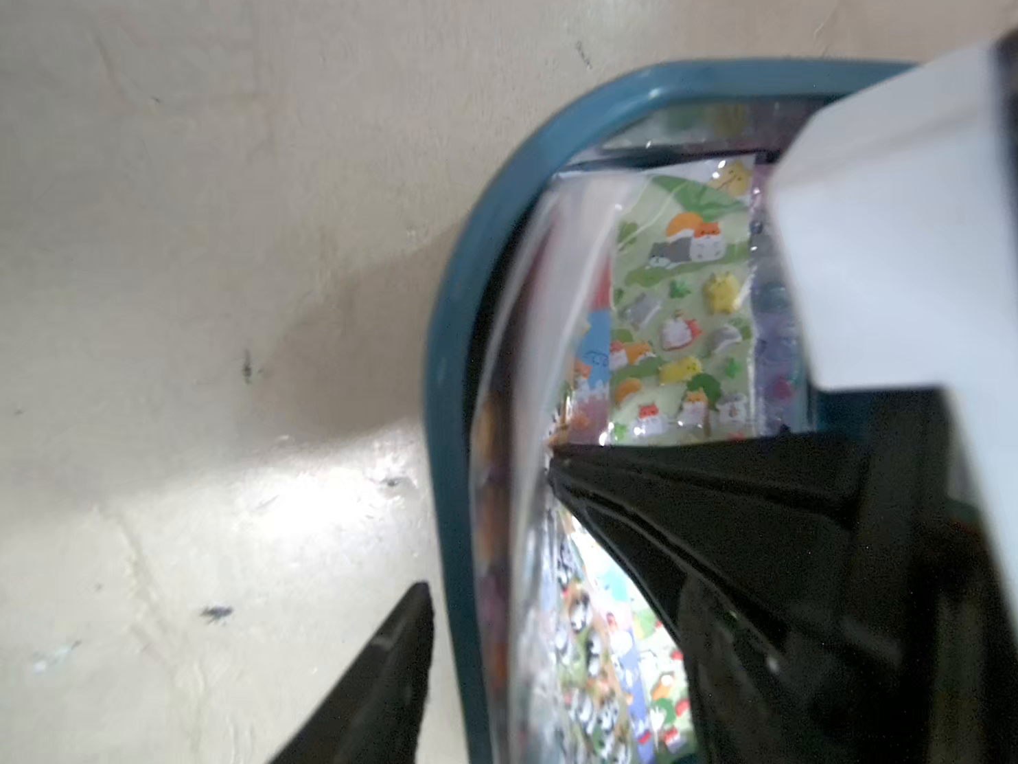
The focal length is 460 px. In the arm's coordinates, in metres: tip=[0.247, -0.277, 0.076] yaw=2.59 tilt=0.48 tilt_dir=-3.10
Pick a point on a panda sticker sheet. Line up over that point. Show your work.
Panda sticker sheet: at (680, 270)
Going straight down, the gripper lands at: (488, 470)
Error right in the picture ≈ 0.063 m
Error up in the picture ≈ 0.058 m
Picture right, in the arm's axes = (cos(yaw), sin(yaw)) = (cos(2.59), sin(2.59)) = (-0.852, 0.524)
Picture up, in the arm's axes = (-sin(yaw), cos(yaw)) = (-0.524, -0.852)
Move = error right · picture right + error up · picture up = 0.063 · (-0.852, 0.524) + 0.058 · (-0.524, -0.852) = (-0.084, -0.016) m
New position = tip + move = (0.247, -0.277) + (-0.084, -0.016) = (0.163, -0.293) m
Length of the move = √((-0.084)² + (-0.016)²) = 0.086 m
Lined up before moving (within 0.02 m)? 0.086 ≥ 0.02, so no
